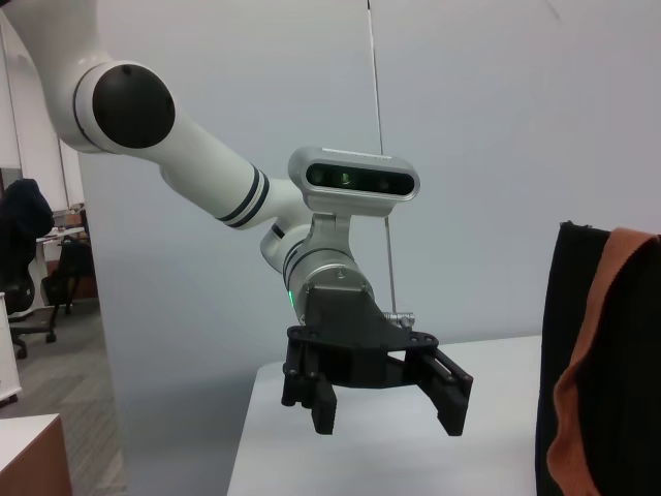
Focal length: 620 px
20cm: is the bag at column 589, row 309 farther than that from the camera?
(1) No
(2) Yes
2
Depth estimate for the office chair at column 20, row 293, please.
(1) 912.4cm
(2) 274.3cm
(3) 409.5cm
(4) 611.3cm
3
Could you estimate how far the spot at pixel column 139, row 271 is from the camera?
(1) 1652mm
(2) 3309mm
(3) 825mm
3
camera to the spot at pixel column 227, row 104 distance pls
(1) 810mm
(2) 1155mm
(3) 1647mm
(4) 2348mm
1
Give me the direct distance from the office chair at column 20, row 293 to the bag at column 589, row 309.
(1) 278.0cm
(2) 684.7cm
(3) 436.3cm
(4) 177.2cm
3
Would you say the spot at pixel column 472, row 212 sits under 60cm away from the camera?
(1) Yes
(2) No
2
